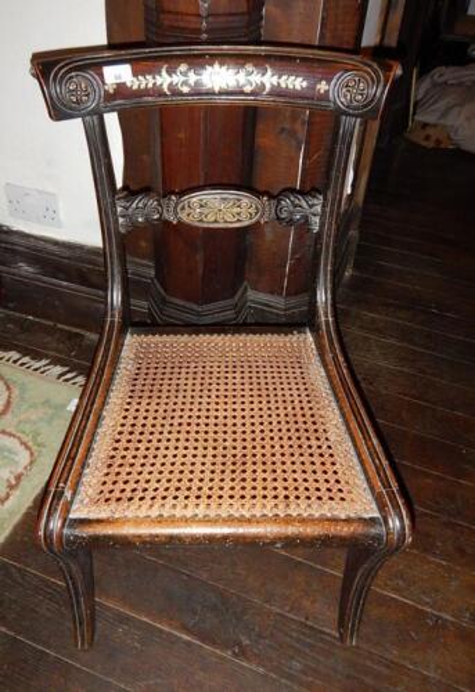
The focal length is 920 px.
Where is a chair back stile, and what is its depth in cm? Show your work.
Position in the image: (108, 220)
Opposite edges: (94, 115), (125, 325)
Apparent size = sqrt((125 - 94)**2 + (325 - 115)**2) = 212 px
Real size ~ 30.9 cm
Distance from the camera = focal length * real size / apparent size = 920 * 30.9 / 212 = 134.1 cm
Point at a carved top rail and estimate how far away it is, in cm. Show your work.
Position in the image: (209, 79)
Opposite edges: (35, 74), (389, 79)
Apparent size = sqrt((389 - 35)**2 + (79 - 74)**2) = 354 px
Real size ~ 48.1 cm
Distance from the camera = focal length * real size / apparent size = 920 * 48.1 / 354 = 125.0 cm
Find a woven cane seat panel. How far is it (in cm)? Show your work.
Position in the image: (222, 435)
Opposite edges: (97, 432), (346, 435)
Apparent size = sqrt((346 - 97)**2 + (435 - 432)**2) = 249 px
Real size ~ 34.1 cm
Distance from the camera = focal length * real size / apparent size = 920 * 34.1 / 249 = 126.0 cm
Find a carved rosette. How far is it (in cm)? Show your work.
Position in the image: (353, 92)
Opposite edges: (331, 96), (375, 87)
Apparent size = sqrt((375 - 331)**2 + (96 - 87)**2) = 45 px
Real size ~ 6.1 cm
Distance from the camera = focal length * real size / apparent size = 920 * 6.1 / 45 = 124.7 cm
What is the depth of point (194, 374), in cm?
135.9
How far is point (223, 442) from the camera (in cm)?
124.9
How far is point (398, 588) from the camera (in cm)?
154.9
